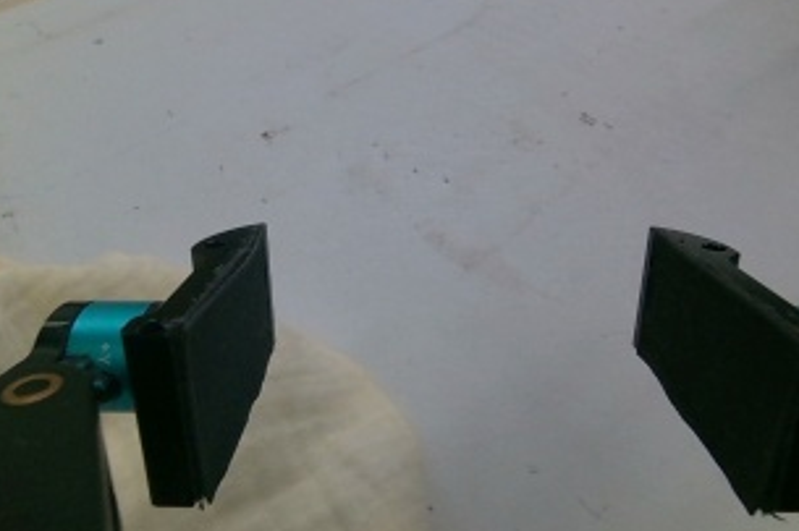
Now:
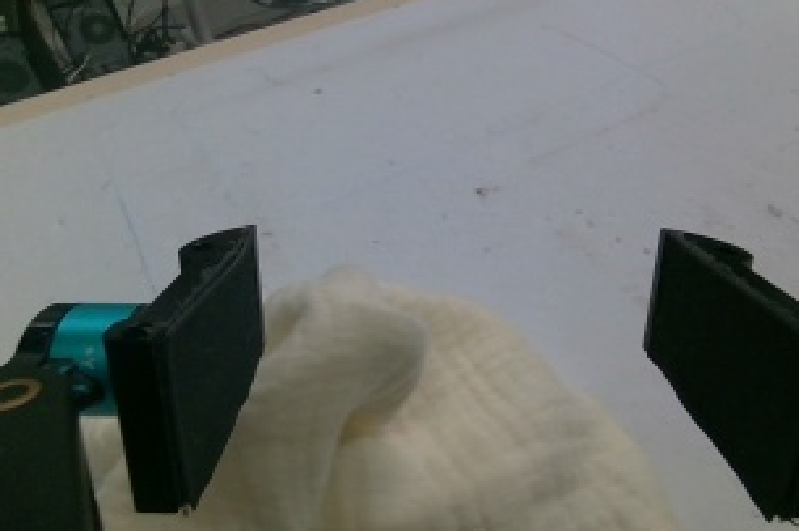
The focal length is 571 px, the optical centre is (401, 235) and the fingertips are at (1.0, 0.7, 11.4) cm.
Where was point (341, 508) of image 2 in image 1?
out of view
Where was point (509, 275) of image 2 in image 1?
[286, 227]
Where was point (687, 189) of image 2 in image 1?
[498, 105]
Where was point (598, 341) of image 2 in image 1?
[380, 291]
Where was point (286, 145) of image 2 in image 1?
[50, 107]
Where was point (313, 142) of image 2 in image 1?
[81, 101]
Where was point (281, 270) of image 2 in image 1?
[18, 255]
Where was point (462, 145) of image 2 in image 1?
[254, 85]
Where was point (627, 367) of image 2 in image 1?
[413, 319]
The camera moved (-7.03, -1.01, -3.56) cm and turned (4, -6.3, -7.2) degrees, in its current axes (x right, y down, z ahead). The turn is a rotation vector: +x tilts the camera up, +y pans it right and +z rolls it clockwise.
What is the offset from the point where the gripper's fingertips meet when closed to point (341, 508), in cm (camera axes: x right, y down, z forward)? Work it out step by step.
Match in image 1: out of view, so can't triangulate
Depth ≈ 15.1 cm
Right of the camera = (x - centre x) · depth / focal length = (341 - 401) · 15.1 / 571 = -1.6 cm
Down from the camera = (y - centre y) · depth / focal length = (508 - 235) · 15.1 / 571 = 7.2 cm
Offset = (right, down, depth) - fingertips = (-1.6, 7.2, 15.1) - (1.0, 0.7, 11.4) = (-2.6, 6.5, 3.7) cm
Between the fingers? no
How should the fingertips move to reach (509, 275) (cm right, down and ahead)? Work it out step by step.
Match in image 1: (286, 227)
Lens distortion: small
With the camera's turn undone = (286, 227) rotated by (-4, 6.3, 7.2) degrees = (349, 256)
Disparity in x = 349 - 509 = -160 px
Pixels from centre = 349 - 401 = -52 px
Depth = (focal length · move right - pixels from centre · move ahead) / disparity = (571 · (-7.03) - (-52) · (-3.56)) / (-160) = (-4014.13 - 185.12) / (-160) = -4199.25 / (-160) = 26.2 cm
Right of the camera = (x - centre x) · depth / focal length = (509 - 401) · 26.2 / 571 = 5.0 cm
Down from the camera = (y - centre y) · depth / focal length = (275 - 235) · 26.2 / 571 = 1.8 cm
Offset = (right, down, depth) - fingertips = (5.0, 1.8, 26.2) - (1.0, 0.7, 11.4) = (4.0, 1.1, 14.8) cm
Between the fingers? no
